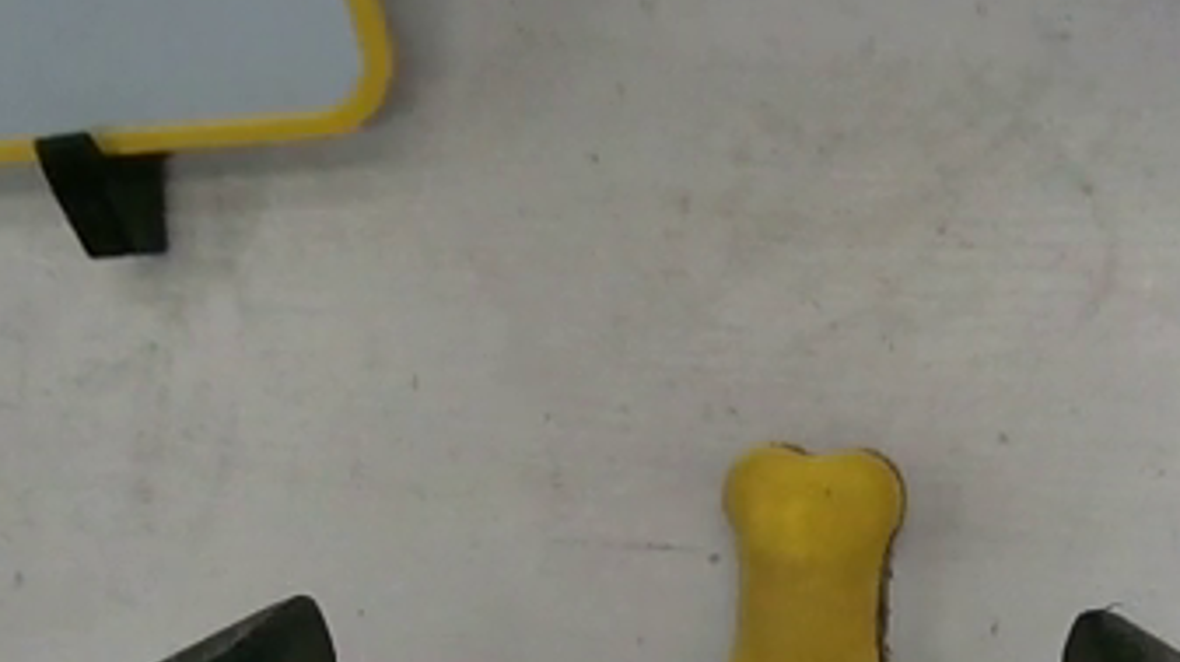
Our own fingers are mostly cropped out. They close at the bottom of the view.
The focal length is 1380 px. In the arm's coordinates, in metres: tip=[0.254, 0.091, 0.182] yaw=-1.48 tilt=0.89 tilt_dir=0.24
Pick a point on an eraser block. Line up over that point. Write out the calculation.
Eraser block: pixel (810, 607)
Spot straight below the gripper: (844, 558)
Gap right in the picture ≈ -0.008 m
Gap up in the picture ≈ -0.011 m
Picture right, in the arm's axes = (cos(yaw), sin(yaw)) = (cos(-1.48), sin(-1.48)) = (0.091, -0.996)
Picture up, in the arm's axes = (-sin(yaw), cos(yaw)) = (0.996, 0.091)
Move = gap right · picture right + gap up · picture up = -0.008 · (0.091, -0.996) + (-0.011) · (0.996, 0.091) = (-0.012, 0.007) m
New position = tip + move = (0.254, 0.091) + (-0.012, 0.007) = (0.242, 0.098) m
Distance to move = √((-0.012)² + 0.007²) = 0.014 m
Lined up before the move (within 0.02 m)? 0.014 < 0.02, so yes
